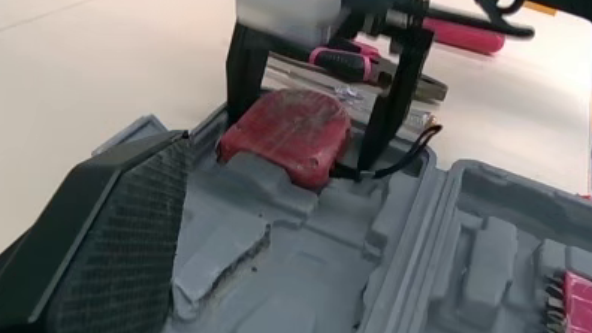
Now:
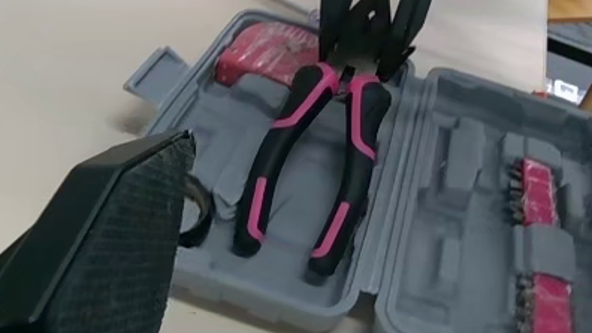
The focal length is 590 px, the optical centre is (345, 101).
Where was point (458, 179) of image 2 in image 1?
[481, 291]
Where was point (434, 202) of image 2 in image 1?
[450, 318]
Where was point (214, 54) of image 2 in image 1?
[207, 130]
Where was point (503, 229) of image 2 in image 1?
out of view
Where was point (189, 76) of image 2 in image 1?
hidden
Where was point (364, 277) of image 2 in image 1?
out of view
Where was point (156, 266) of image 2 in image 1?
on the gripper
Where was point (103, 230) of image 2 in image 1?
on the gripper
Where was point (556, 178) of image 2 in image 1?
out of view
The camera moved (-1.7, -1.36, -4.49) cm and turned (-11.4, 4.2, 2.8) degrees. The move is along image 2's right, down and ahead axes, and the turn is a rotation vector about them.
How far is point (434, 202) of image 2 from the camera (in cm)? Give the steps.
In image 1: (450, 318)
Lens distortion: small
Corrected for the turn = (450, 318) rotated by (11.4, -4.2, -2.8) degrees = (409, 187)
Parallax in x = 409 - 434 = -25 px
Pixels from centre = 409 - 345 = 64 px
Depth = (focal length × move right - pixels from centre × move ahead) / parallax = (590 × (-1.7) - 64 × (-4.49)) / (-25) = (-1003 - (-287.36)) / (-25) = -715.64 / (-25) = 28.6 cm
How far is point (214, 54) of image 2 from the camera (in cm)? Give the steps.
In image 1: (207, 130)
Lens distortion: small
Corrected for the turn = (207, 130) rotated by (11.4, -4.2, -2.8) degrees = (158, 19)
Parallax in x = 158 - 214 = -56 px
Pixels from centre = 158 - 345 = -187 px
Depth = (focal length × move right - pixels from centre × move ahead) / parallax = (590 × (-1.7) - (-187) × (-4.49)) / (-56) = (-1003 - 839.63) / (-56) = -1842.63 / (-56) = 32.9 cm
